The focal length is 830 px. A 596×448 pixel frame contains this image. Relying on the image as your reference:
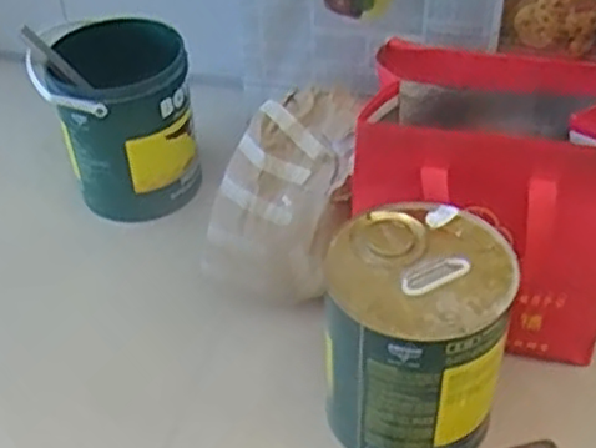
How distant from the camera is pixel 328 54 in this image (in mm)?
899

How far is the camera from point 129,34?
1016 millimetres

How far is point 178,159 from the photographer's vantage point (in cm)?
102.6

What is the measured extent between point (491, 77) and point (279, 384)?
370 mm

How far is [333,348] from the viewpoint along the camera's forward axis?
2.415 feet

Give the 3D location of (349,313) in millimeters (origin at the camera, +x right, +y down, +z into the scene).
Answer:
(42, 73, 680)

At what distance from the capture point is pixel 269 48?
921 mm

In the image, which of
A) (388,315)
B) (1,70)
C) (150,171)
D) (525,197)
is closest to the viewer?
(388,315)

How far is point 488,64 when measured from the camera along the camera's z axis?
32.85 inches

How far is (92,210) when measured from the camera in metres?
1.056

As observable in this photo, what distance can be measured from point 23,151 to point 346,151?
500 mm

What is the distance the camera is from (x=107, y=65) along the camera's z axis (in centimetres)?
103.6

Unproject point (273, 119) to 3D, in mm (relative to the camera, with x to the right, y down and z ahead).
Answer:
(-25, -109, 873)

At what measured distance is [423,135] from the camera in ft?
2.499

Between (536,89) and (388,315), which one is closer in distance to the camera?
(388,315)

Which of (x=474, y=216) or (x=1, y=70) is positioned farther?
(x=1, y=70)

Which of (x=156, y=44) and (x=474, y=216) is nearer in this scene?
(x=474, y=216)

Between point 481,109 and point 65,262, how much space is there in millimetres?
545

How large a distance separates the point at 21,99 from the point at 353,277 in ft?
2.081

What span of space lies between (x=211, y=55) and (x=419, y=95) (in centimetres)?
105.2

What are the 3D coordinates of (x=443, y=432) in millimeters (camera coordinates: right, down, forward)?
(129, 184, 736)

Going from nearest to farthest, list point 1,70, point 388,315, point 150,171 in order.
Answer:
1. point 388,315
2. point 150,171
3. point 1,70

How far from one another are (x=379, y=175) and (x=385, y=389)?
20.6cm
